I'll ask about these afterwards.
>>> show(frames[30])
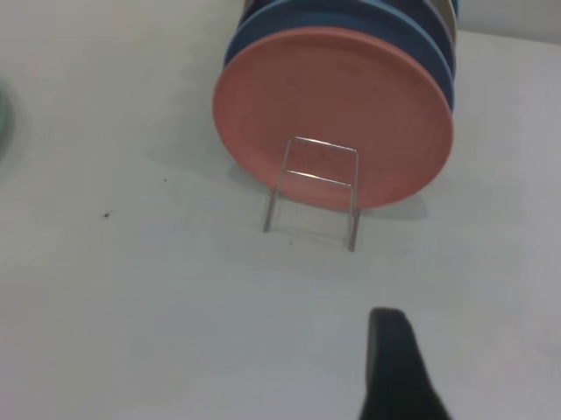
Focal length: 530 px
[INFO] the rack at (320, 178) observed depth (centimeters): 51.1
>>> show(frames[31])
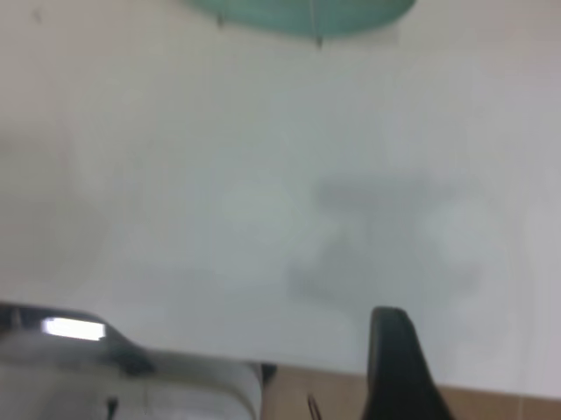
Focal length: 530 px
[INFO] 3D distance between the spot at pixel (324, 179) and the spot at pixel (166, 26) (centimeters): 18.8
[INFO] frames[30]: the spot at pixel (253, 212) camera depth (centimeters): 52.4
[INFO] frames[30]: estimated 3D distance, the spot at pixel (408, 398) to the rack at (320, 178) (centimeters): 42.7
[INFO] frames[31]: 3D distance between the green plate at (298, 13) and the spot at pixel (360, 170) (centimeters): 14.2
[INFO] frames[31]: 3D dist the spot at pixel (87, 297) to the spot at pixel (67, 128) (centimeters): 14.8
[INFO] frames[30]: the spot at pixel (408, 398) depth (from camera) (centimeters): 8.9
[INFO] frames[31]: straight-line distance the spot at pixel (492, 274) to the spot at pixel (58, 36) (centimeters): 42.4
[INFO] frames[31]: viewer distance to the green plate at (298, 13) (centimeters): 44.9
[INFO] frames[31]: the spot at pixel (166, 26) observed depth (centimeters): 45.5
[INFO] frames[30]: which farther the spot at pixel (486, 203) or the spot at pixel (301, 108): spot at pixel (486, 203)
